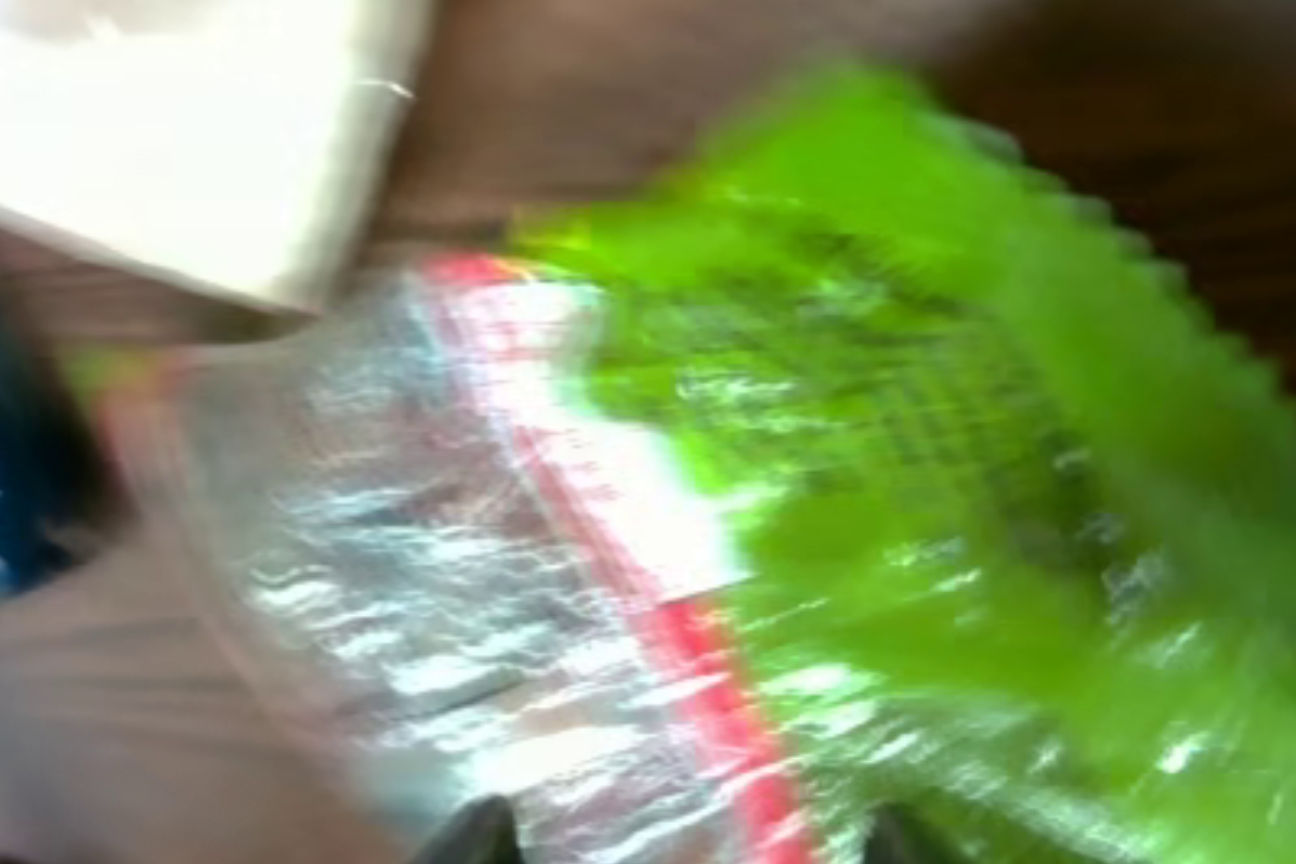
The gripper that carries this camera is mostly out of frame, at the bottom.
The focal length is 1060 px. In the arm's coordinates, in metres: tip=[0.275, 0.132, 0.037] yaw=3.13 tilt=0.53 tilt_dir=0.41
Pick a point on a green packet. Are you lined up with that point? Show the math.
Green packet: at (1031, 664)
Going straight down, the gripper lands at: (878, 542)
Offset right in the picture ≈ 0.023 m
Offset up in the picture ≈ 0.009 m (measured in the arm's xy plane; from this camera angle, the point appears below the landing spot)
Picture right, in the arm's axes = (cos(yaw), sin(yaw)) = (cos(3.13), sin(3.13)) = (-1.000, 0.012)
Picture up, in the arm's axes = (-sin(yaw), cos(yaw)) = (-0.012, -1.000)
Move = offset right × picture right + offset up × picture up = 0.023 × (-1.000, 0.012) + 0.009 × (-0.012, -1.000) = (-0.023, -0.009) m
Goal = tip + move = (0.275, 0.132) + (-0.023, -0.009) = (0.252, 0.123) m
Length of the move = √((-0.023)² + (-0.009)²) = 0.025 m
Lined up (within 0.02 m)? 0.025 ≥ 0.02, so no
